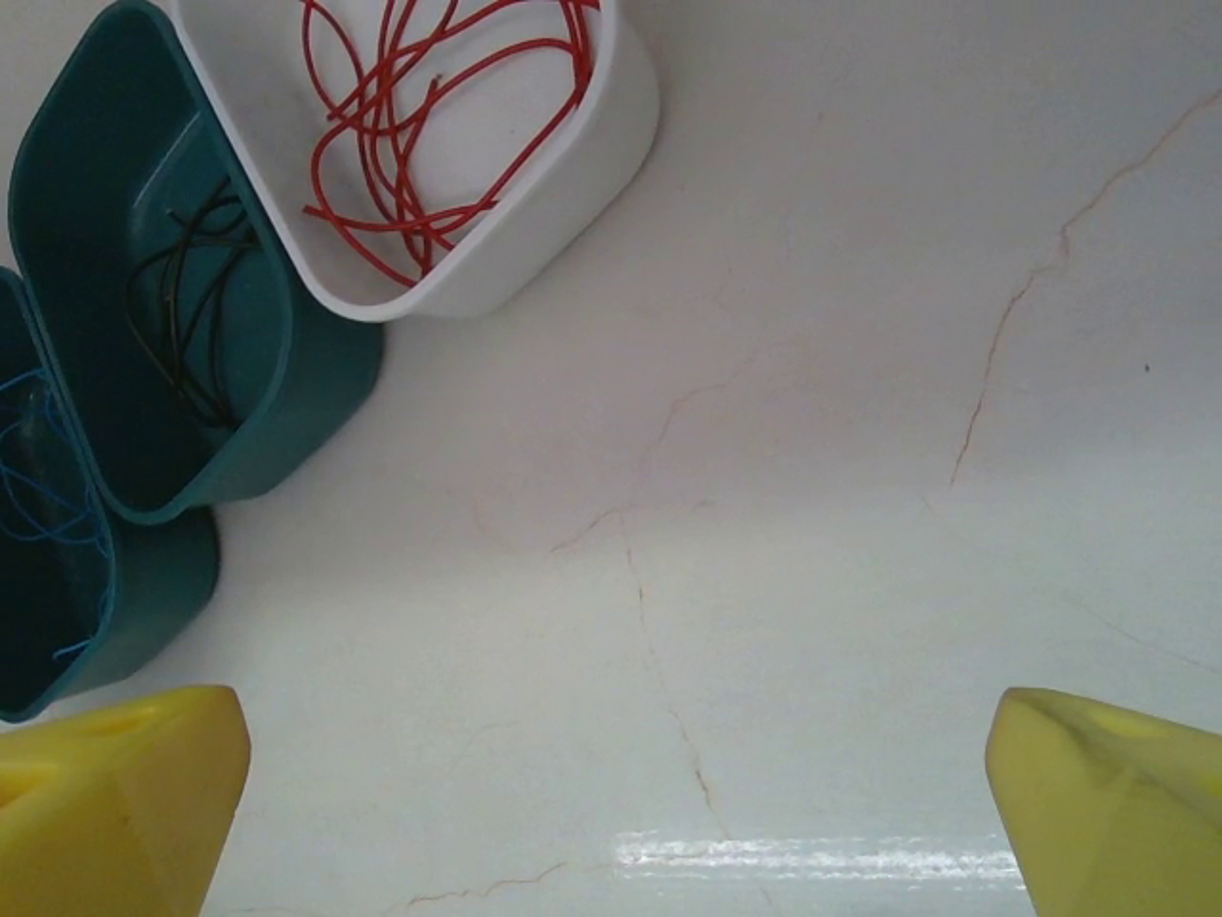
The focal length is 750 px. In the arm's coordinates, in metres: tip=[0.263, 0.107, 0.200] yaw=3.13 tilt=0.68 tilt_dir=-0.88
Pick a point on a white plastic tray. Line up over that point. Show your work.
White plastic tray: pixel (243, 42)
Where the gripper would land: (866, 575)
Offset right in the image: about -0.284 m
Offset up in the image: about 0.248 m
Image right, in the arm's axes = (cos(yaw), sin(yaw)) = (cos(3.13), sin(3.13)) = (-1.000, 0.012)
Image up, in the arm's axes = (-sin(yaw), cos(yaw)) = (-0.012, -1.000)
Move = offset right * image right + offset up * image up = -0.284 * (-1.000, 0.012) + 0.248 * (-0.012, -1.000) = (0.281, -0.251) m
New position = tip + move = (0.263, 0.107) + (0.281, -0.251) = (0.544, -0.144) m
Distance to move = sqrt(0.281^2 + (-0.251)^2) = 0.377 m
Lined up to begin with (within 0.02 m)? 0.377 >= 0.02, so no
